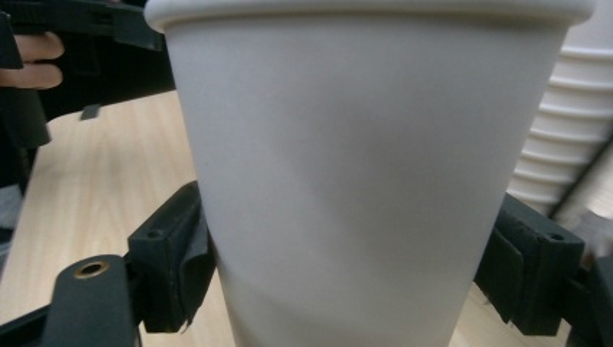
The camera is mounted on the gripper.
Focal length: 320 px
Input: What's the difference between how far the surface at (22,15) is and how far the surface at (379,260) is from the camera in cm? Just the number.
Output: 14.5
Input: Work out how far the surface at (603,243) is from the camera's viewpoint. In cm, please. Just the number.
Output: 15.3
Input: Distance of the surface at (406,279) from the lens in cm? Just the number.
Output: 5.7
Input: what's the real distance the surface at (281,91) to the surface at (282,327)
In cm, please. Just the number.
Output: 4.7
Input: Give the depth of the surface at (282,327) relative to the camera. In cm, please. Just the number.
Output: 6.4
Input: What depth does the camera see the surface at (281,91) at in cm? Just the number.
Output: 4.3
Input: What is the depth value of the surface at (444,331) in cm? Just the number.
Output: 7.1
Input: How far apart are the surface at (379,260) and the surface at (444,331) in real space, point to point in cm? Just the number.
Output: 3.3
